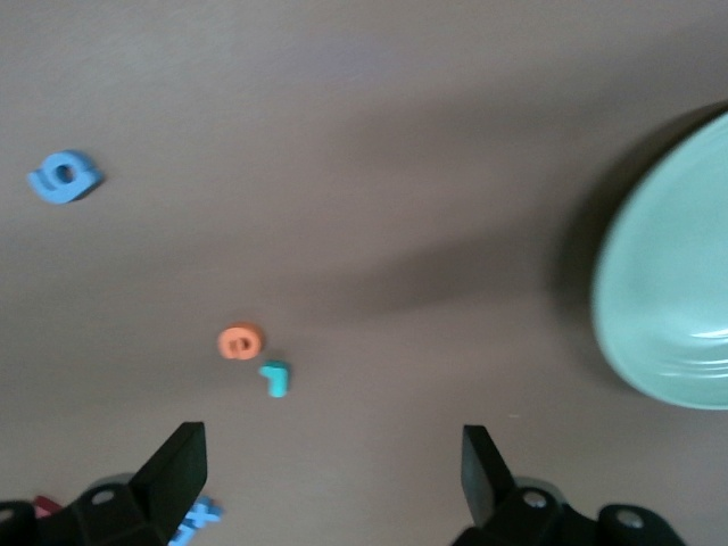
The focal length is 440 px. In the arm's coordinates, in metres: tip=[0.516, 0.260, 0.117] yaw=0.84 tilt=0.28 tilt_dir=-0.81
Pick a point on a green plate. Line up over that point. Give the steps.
Green plate: at (670, 296)
Where the gripper would land: (351, 292)
Error right in the picture ≈ 0.199 m
Error up in the picture ≈ 0.000 m
Picture right, in the arm's axes = (cos(yaw), sin(yaw)) = (cos(0.84), sin(0.84)) = (0.667, 0.745)
Picture up, in the arm's axes = (-sin(yaw), cos(yaw)) = (-0.745, 0.667)
Move = error right × picture right + error up × picture up = 0.199 × (0.667, 0.745) + 0.000 × (-0.745, 0.667) = (0.133, 0.148) m
Goal = tip + move = (0.516, 0.260) + (0.133, 0.148) = (0.649, 0.408) m
Length of the move = √(0.133² + 0.148²) = 0.199 m
Lined up already (within 0.02 m)? 0.199 ≥ 0.02, so no
